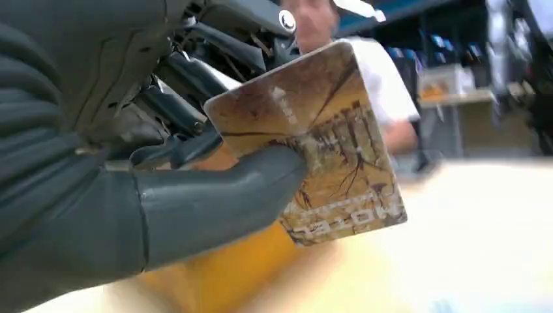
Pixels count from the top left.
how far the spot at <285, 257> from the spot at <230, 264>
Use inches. 2.2 inches
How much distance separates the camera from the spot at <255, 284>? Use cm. 22.4 centimeters
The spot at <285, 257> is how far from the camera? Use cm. 24.8 centimeters
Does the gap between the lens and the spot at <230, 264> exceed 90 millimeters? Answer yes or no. Yes
